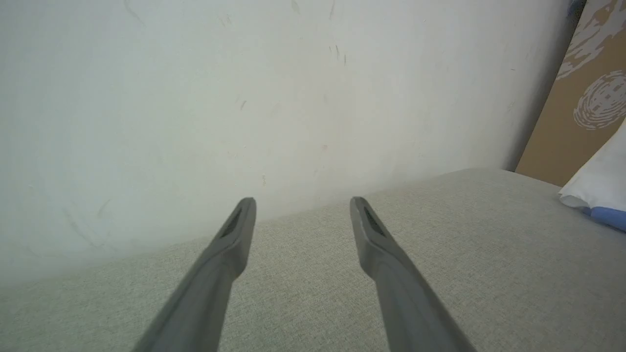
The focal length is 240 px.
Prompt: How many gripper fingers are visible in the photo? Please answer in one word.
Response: Two

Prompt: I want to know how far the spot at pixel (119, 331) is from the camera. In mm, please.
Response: 148 millimetres

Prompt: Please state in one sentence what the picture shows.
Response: The picture shows a gripper above a mostly bare grey surface beside a pale wall, with a few partly visible items at the right edge.

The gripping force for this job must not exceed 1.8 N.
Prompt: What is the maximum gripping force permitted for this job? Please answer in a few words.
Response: 1.8 N

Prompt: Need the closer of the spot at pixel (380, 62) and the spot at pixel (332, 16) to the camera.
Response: the spot at pixel (332, 16)

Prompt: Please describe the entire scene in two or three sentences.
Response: Two grey gripper fingers extend over a plain, speckled grey surface that meets a pale, scuffed wall. At the right edge, a brown panel with whitish markings stands upright, and a white item with a blue part lies in front of it. The surface between the fingers appears empty.

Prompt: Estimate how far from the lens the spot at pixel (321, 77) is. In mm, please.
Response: 412 millimetres

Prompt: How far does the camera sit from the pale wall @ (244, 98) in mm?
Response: 367 millimetres

